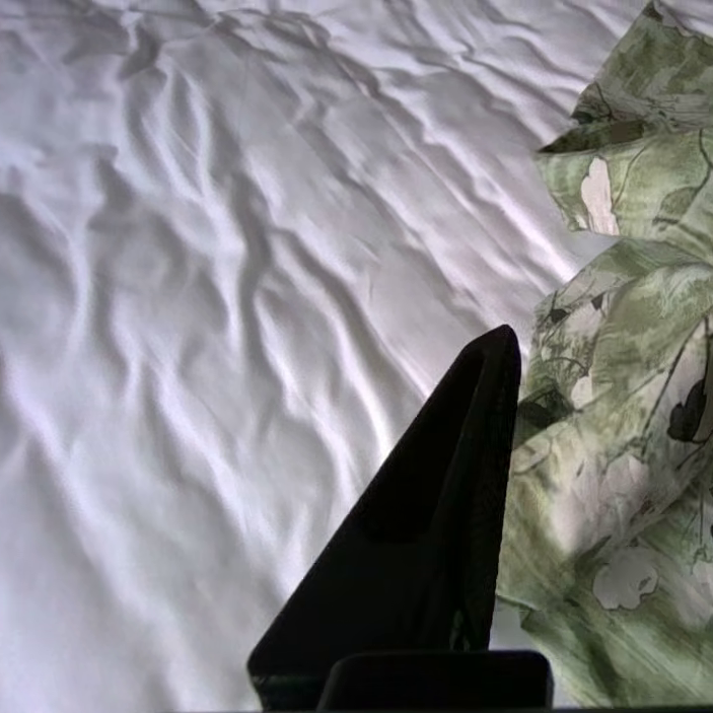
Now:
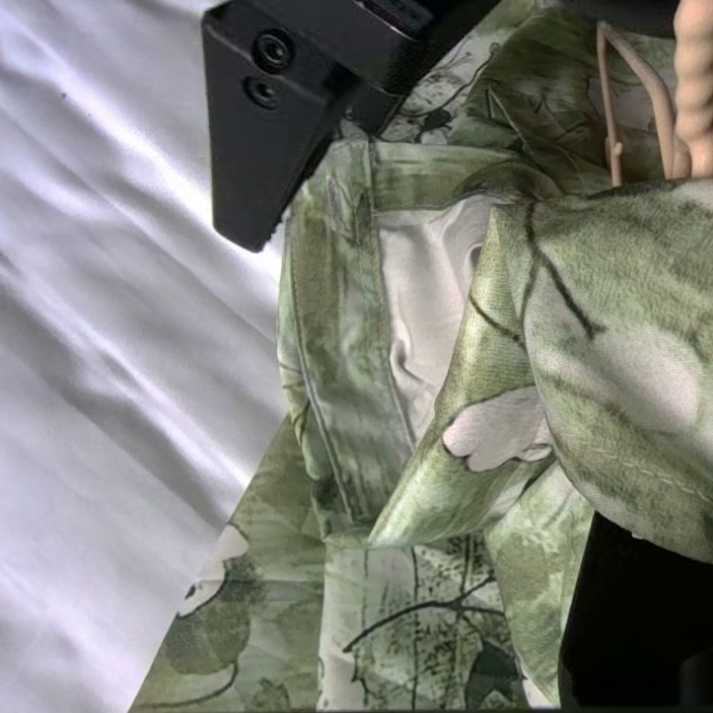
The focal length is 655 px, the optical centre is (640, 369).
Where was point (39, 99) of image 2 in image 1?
[492, 214]
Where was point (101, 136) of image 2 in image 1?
[520, 234]
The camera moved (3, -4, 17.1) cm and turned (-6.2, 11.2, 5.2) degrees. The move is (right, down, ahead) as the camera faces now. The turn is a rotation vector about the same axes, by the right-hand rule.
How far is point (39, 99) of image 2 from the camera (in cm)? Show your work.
In image 1: (492, 214)
Lens distortion: small
Without the rotation = (492, 214) rotated by (6.2, -11.2, -5.2) degrees = (323, 145)
Disparity in x = 323 - 39 = 284 px
Pixels from centre = 323 - 640 = -317 px
Depth = (focal length × move right - pixels from centre × move ahead) / disparity = (655 × 3 - (-317) × 17.1) / 284 = (1965 - (-5420.7)) / 284 = 7385.7 / 284 = 26.0 cm
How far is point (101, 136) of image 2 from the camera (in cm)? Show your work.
In image 1: (520, 234)
Lens distortion: small
Without the rotation = (520, 234) rotated by (6.2, -11.2, -5.2) degrees = (359, 166)
Disparity in x = 359 - 101 = 258 px
Pixels from centre = 359 - 640 = -281 px
Depth = (focal length × move right - pixels from centre × move ahead) / disparity = (655 × 3 - (-281) × 17.1) / 258 = (1965 - (-4805.1)) / 258 = 6770.1 / 258 = 26.2 cm
